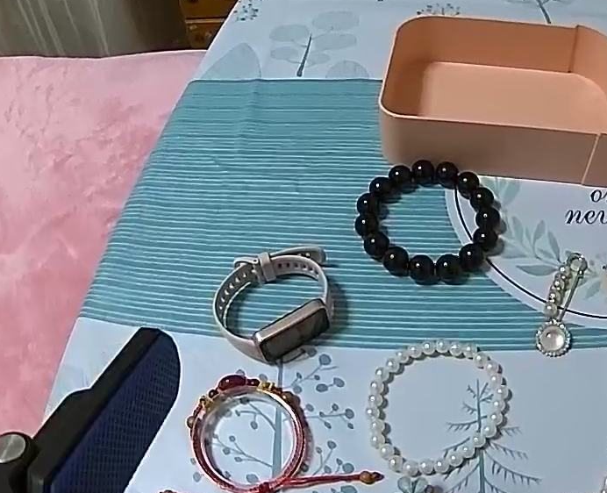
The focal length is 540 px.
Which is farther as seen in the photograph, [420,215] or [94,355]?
[420,215]

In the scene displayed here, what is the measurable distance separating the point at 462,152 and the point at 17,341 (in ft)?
1.445

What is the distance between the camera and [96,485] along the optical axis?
83 millimetres

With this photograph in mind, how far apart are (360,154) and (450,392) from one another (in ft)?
0.586

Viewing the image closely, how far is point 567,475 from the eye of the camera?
0.226 m

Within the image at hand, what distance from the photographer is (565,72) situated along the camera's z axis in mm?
390

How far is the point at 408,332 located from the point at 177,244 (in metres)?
0.158

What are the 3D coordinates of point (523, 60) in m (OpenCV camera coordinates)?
(0.177, -0.150, 0.394)

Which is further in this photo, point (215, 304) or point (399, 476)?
point (215, 304)

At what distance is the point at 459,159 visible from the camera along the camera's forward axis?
33.6 cm

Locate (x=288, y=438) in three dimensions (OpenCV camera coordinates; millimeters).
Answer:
(-10, 98, 265)

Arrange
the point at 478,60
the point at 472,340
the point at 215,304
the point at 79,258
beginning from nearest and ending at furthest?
the point at 472,340 → the point at 215,304 → the point at 478,60 → the point at 79,258

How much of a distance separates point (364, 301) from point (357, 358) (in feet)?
0.116

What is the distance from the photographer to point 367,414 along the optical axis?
0.868 ft

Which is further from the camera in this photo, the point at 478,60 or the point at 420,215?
the point at 478,60

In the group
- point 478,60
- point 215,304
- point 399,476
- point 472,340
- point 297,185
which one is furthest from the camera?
point 478,60

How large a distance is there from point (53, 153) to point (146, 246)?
0.355 metres

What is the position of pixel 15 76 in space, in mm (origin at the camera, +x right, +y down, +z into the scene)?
(-469, -247, 740)

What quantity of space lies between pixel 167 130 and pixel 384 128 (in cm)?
18.3

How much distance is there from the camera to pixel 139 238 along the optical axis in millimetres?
355

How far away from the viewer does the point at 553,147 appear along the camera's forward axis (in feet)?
1.007

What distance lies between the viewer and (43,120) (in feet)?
2.156

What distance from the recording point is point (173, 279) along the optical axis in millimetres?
332
